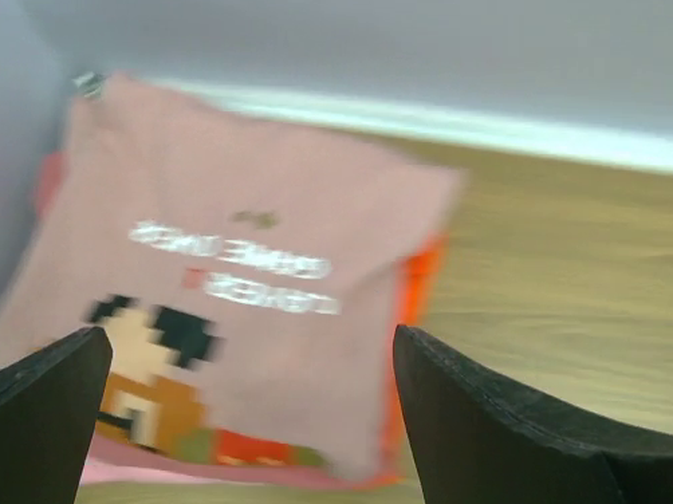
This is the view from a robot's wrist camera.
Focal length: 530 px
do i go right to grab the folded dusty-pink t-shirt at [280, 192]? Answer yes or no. yes
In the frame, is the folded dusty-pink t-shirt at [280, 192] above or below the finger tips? above
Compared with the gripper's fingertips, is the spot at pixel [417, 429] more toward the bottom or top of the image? bottom
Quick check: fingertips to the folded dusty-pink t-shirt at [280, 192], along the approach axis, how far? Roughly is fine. around 16 centimeters
